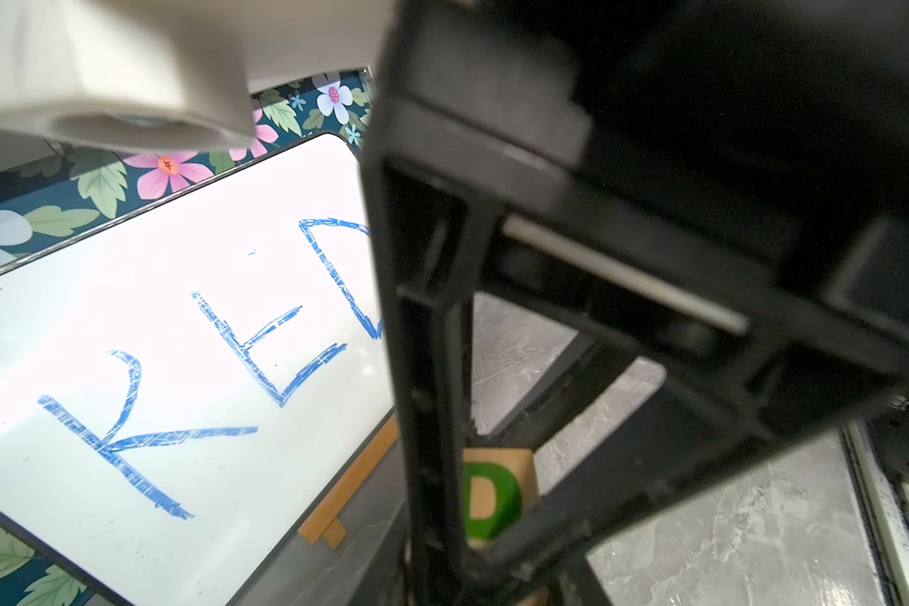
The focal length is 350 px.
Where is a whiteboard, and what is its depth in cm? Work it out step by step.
Pixel: (196, 392)
Edges: (127, 220), (271, 550)
Apparent span = √((271 − 127)² + (550 − 220)²) = 360 px
Real span ≈ 30.6 cm
Depth = focal length × real span / apparent span = 350 × 30.6 / 360 = 29.8 cm
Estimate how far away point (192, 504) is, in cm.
29.9
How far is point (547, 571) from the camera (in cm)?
6.1
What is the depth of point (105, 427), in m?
0.27
